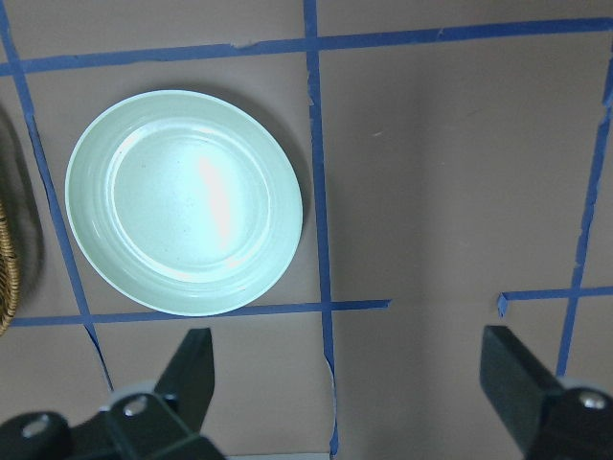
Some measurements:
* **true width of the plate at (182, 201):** 197 millimeters
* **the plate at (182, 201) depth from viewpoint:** 391 millimeters
